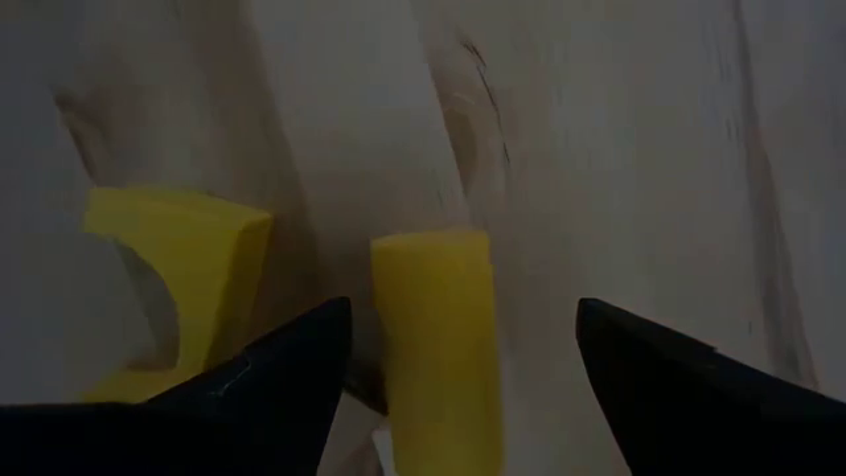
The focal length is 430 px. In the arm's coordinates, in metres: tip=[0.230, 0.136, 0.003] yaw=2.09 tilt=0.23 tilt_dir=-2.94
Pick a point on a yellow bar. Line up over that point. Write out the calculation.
Yellow bar: pixel (436, 352)
Going straight down, the gripper lands at: (468, 313)
Offset right in the picture: about -0.009 m
Offset up in the picture: about -0.005 m
Picture right, in the arm's axes = (cos(yaw), sin(yaw)) = (cos(2.09), sin(2.09)) = (-0.496, 0.868)
Picture up, in the arm's axes = (-sin(yaw), cos(yaw)) = (-0.868, -0.496)
Move = offset right * picture right + offset up * picture up = -0.009 * (-0.496, 0.868) + (-0.005) * (-0.868, -0.496) = (0.009, -0.005) m
Goal = tip + move = (0.230, 0.136) + (0.009, -0.005) = (0.239, 0.131) m
Length of the move = sqrt(0.009^2 + (-0.005)^2) = 0.010 m
Lined up before the move (within 0.02 m)? 0.010 < 0.02, so yes
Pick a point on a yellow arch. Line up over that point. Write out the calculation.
Yellow arch: pixel (202, 280)
Going straight down, the gripper lands at: (468, 313)
Offset right in the picture: about -0.057 m
Offset up in the picture: about 0.013 m
Picture right, in the arm's axes = (cos(yaw), sin(yaw)) = (cos(2.09), sin(2.09)) = (-0.496, 0.868)
Picture up, in the arm's axes = (-sin(yaw), cos(yaw)) = (-0.868, -0.496)
Move = offset right * picture right + offset up * picture up = -0.057 * (-0.496, 0.868) + 0.013 * (-0.868, -0.496) = (0.017, -0.056) m
Goal = tip + move = (0.230, 0.136) + (0.017, -0.056) = (0.247, 0.080) m
Length of the move = sqrt(0.017^2 + (-0.056)^2) = 0.059 m
Lined up before the move (within 0.02 m)? 0.059 >= 0.02, so no
